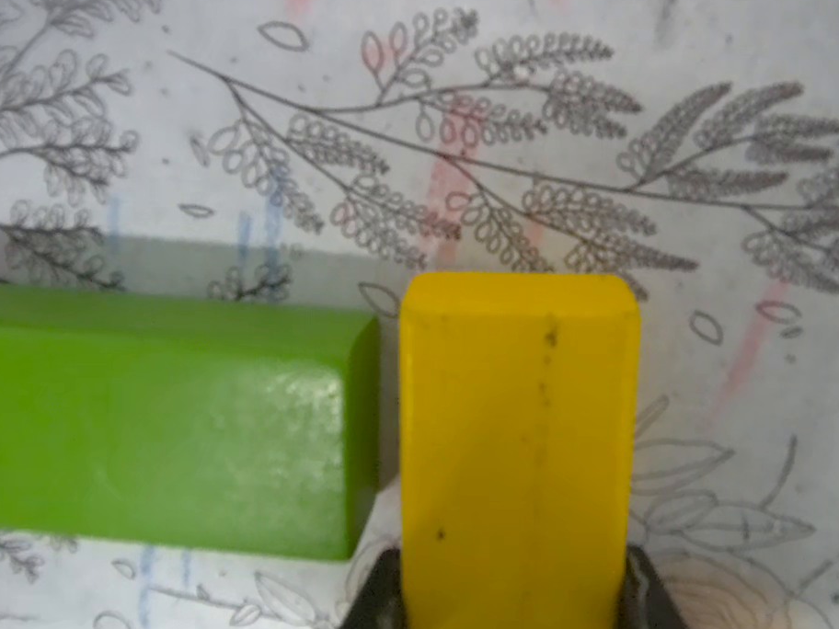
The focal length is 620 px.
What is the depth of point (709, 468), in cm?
9.4
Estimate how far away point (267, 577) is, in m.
0.104
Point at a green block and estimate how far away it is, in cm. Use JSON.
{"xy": [135, 418], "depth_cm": 8.3}
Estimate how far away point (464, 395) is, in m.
0.076
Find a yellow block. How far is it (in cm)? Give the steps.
Location: (522, 349)
Endpoints: (403, 526), (626, 526)
Span in pixels = 626 − 403 = 223 px
Real span ≈ 2.9 cm
Depth = focal length × real span / span in pixels = 620 × 2.9 / 223 = 8.1 cm
